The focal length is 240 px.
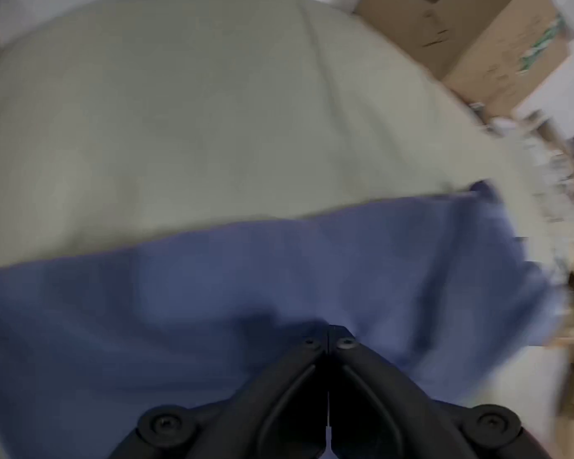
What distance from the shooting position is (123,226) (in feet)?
0.35

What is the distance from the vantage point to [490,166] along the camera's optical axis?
286mm

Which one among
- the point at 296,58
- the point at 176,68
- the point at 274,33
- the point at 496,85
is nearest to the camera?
the point at 176,68

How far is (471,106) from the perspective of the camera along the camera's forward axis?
47.4 cm

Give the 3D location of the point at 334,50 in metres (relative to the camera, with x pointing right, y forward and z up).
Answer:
(0.062, 0.296, 0.280)

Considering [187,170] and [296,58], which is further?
[296,58]

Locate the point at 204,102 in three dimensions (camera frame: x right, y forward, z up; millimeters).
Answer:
(-68, 163, 97)

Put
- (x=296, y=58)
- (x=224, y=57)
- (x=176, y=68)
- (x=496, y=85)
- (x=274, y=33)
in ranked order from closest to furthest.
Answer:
(x=176, y=68), (x=224, y=57), (x=296, y=58), (x=274, y=33), (x=496, y=85)

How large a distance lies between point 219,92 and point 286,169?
98mm

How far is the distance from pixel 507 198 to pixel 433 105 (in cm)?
20.4

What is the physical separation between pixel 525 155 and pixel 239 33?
2.348ft

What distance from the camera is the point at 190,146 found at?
14.0 cm

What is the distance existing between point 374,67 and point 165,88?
31.7 centimetres

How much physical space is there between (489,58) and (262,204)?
73.5 cm

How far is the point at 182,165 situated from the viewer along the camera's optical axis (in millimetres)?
132

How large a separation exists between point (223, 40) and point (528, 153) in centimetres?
73.2

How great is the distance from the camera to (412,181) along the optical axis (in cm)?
18.3

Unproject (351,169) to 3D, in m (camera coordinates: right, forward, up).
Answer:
(0.046, 0.166, 0.045)

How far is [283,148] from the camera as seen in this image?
0.518 feet

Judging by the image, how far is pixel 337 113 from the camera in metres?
0.20

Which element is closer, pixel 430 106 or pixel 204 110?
pixel 204 110

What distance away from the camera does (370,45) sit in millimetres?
400

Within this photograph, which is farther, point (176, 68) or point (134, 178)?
point (176, 68)
